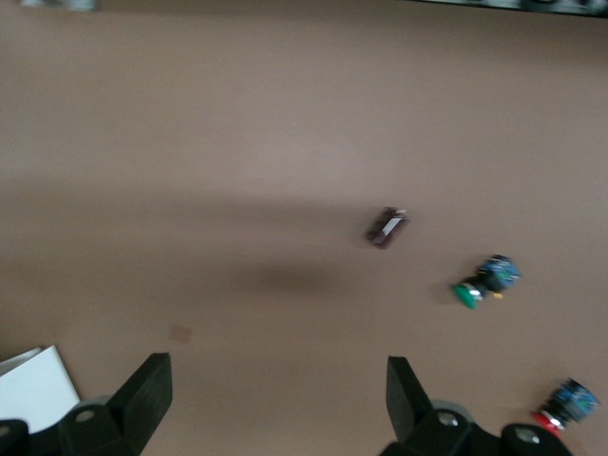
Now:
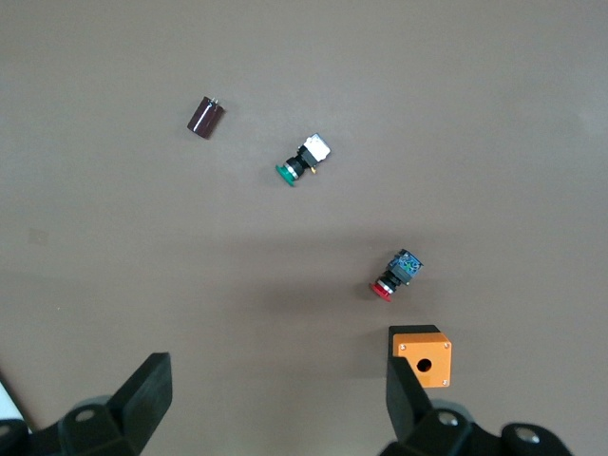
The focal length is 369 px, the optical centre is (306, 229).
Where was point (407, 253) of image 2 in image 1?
[579, 386]
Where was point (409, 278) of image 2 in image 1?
[583, 416]
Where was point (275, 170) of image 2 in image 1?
[450, 288]
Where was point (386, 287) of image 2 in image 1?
[553, 419]
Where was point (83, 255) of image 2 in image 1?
[226, 356]
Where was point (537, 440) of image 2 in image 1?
on the gripper
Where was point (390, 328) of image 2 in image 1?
out of view
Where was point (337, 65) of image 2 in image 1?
[532, 184]
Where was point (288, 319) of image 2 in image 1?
hidden
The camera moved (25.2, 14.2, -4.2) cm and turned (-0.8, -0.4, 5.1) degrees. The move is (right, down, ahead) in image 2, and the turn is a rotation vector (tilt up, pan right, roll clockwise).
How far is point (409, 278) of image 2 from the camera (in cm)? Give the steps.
Match in image 1: (583, 416)
Lens distortion: small
Corrected for the turn = (583, 416) rotated by (0.8, 0.4, -5.1) degrees = (601, 385)
Disparity in x = 601 - 409 = 192 px
Pixels from centre = 601 - 306 = 295 px
Depth = (focal length * move right - pixels from centre * move ahead) / disparity = (369 * 25.2 - 295 * (-4.2)) / 192 = (9298.8 - (-1239)) / 192 = 10537.8 / 192 = 54.9 cm
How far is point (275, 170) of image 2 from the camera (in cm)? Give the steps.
Match in image 1: (450, 288)
Lens distortion: small
Corrected for the turn = (450, 288) rotated by (0.8, 0.4, -5.1) degrees = (457, 270)
Disparity in x = 457 - 275 = 182 px
Pixels from centre = 457 - 306 = 151 px
Depth = (focal length * move right - pixels from centre * move ahead) / disparity = (369 * 25.2 - 151 * (-4.2)) / 182 = (9298.8 - (-634.2)) / 182 = 9933 / 182 = 54.6 cm
